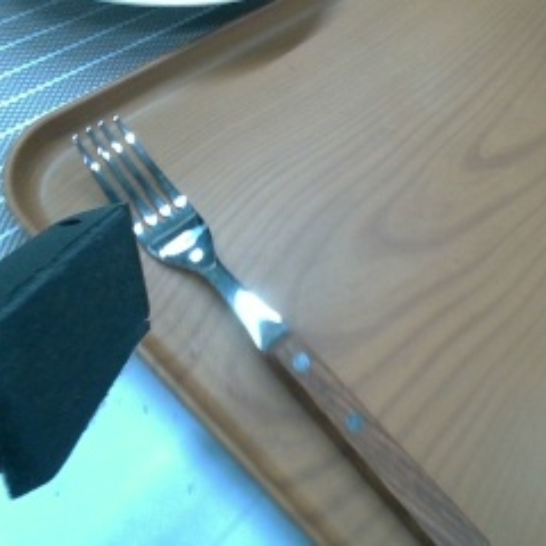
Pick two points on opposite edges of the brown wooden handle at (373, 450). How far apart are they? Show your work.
Physical size ≈ 1.6 cm
Edge pixels: (357, 466), (391, 435)
Apparent size = sqrt((391 - 357)^2 + (466 - 435)^2) = 46 px
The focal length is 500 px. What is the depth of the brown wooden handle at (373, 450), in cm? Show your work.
Depth = focal length * physical size / apparent size = 500 * 1.6 / 46 = 17.4 cm
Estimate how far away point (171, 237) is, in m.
0.185
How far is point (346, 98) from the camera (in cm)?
23.4
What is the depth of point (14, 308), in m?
0.060
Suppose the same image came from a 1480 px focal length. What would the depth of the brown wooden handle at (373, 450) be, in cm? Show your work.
Depth = focal length * physical size / apparent size = 1480 * 1.6 / 46 = 51.5 cm
